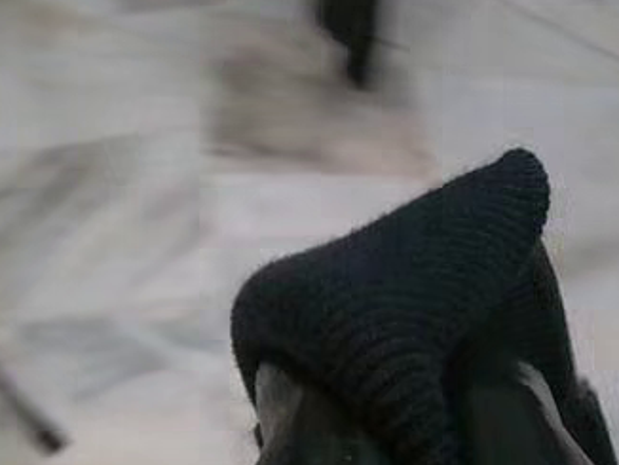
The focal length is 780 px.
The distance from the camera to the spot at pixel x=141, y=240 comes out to 1.014 m.
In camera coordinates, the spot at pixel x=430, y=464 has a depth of 0.063 m.
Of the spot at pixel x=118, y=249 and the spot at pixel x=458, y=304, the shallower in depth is the spot at pixel x=458, y=304.
